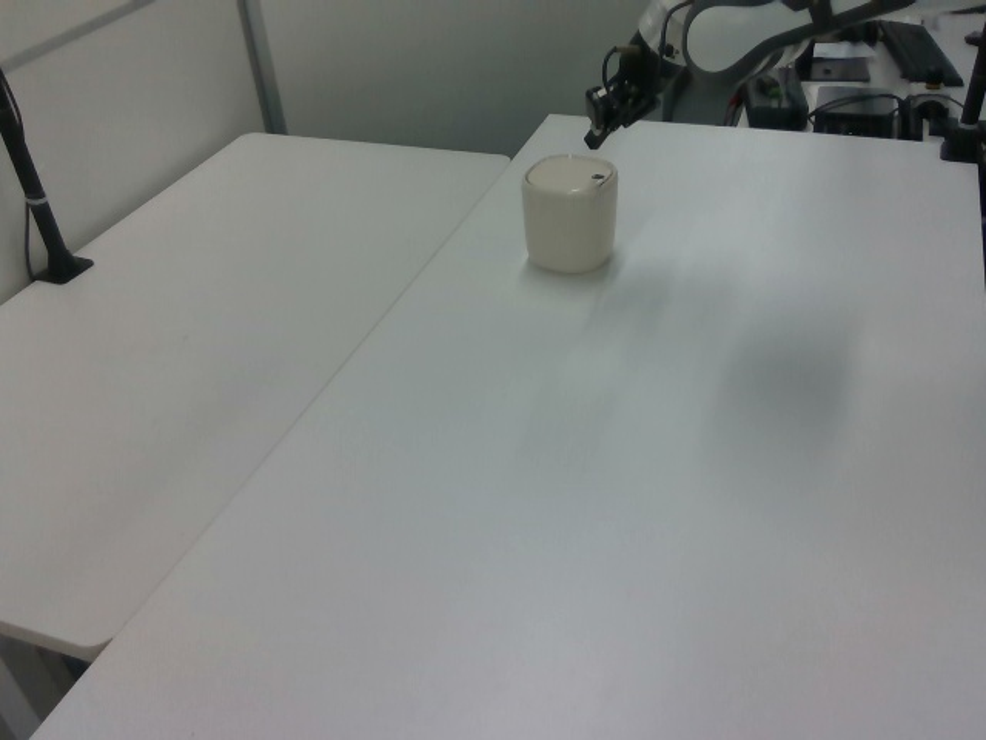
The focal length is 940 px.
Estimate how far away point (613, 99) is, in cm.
121.7
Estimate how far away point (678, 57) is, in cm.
114.5
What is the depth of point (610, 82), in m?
1.21
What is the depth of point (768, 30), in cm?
97.2
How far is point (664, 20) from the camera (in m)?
1.12
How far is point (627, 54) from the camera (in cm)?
118.4
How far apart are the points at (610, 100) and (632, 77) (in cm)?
4.8
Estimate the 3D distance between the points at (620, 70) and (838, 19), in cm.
32.0
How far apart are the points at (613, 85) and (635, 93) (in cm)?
3.5
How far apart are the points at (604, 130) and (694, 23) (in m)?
0.27
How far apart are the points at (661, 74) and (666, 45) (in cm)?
4.5
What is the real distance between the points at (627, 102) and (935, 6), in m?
0.40
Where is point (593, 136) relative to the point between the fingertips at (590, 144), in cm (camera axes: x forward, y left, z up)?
-2.7, -0.1, 0.4
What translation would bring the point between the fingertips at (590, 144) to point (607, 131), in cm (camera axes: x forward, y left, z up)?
-2.7, -2.0, 1.0
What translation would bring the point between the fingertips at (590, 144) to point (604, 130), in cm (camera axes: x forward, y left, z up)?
-4.0, -1.5, 0.9
